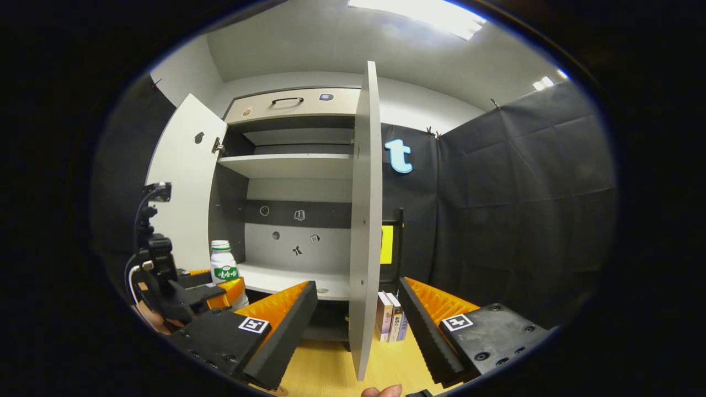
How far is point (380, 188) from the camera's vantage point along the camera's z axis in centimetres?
21.2

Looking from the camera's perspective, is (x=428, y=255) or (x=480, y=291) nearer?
(x=480, y=291)

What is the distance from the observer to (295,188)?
756 mm

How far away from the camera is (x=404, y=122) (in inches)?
55.44

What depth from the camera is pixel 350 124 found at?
0.560m

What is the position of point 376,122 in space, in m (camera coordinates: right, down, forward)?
(0.031, -0.128, 0.225)

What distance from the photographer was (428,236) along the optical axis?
1.188 metres

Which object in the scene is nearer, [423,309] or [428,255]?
[423,309]

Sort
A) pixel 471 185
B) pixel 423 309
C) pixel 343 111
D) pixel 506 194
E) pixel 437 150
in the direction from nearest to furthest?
pixel 423 309, pixel 343 111, pixel 506 194, pixel 471 185, pixel 437 150

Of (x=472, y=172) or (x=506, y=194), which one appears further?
(x=472, y=172)

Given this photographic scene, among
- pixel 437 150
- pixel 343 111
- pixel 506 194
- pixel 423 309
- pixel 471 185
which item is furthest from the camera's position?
pixel 437 150

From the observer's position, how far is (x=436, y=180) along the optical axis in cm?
127.7

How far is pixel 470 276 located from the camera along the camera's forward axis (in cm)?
81.6

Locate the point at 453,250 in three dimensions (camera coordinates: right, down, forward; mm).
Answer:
(654, 354, 1003)

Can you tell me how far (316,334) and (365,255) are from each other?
532mm

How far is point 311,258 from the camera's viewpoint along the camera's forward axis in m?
0.725

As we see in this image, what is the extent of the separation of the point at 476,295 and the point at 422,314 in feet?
3.515

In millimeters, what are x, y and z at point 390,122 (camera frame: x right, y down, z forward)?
(316, -798, 1380)

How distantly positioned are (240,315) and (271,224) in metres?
0.729

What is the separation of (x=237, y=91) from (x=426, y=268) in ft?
9.212

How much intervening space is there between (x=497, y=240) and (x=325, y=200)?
3.066 feet

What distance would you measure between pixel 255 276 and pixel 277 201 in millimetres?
382

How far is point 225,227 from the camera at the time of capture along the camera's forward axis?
534mm
